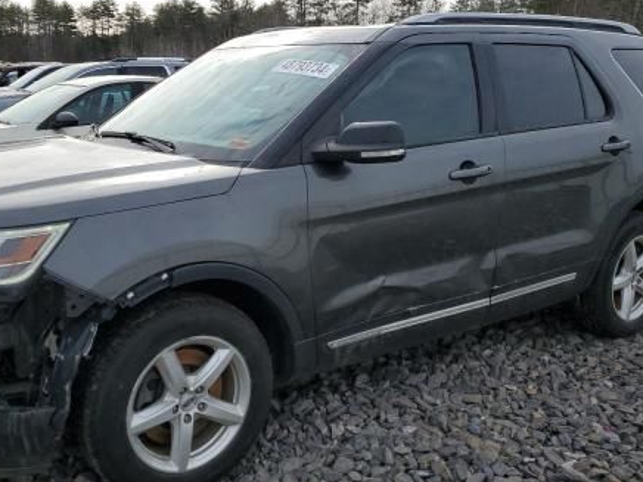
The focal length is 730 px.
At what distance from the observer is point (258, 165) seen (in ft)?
9.66

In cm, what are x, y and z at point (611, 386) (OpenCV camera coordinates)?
(155, 79, 403)

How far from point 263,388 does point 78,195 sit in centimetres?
107

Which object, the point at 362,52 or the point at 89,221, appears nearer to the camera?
the point at 89,221

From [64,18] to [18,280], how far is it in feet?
269

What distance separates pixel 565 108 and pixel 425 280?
1.43m

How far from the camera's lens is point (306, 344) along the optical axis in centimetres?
310

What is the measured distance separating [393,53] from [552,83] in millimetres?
1173

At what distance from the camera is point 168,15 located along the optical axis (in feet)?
225

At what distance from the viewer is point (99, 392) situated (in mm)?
2503

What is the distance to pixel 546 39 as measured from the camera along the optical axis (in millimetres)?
4164

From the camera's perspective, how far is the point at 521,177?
382 cm

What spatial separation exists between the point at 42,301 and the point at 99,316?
0.66 ft

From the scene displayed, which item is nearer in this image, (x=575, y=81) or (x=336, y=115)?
(x=336, y=115)

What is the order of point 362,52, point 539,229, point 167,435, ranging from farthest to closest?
point 539,229 > point 362,52 > point 167,435

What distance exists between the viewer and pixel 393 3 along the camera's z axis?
61.2 metres

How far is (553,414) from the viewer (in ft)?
12.1

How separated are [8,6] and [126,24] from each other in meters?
13.0

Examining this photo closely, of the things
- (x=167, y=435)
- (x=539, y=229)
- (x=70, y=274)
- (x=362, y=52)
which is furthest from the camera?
(x=539, y=229)

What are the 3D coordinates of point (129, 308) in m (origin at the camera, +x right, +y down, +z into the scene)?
(-0.70, 0.25, 2.61)

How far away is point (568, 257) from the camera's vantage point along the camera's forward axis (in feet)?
13.7

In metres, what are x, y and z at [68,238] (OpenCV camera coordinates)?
(-0.86, -0.01, 2.43)
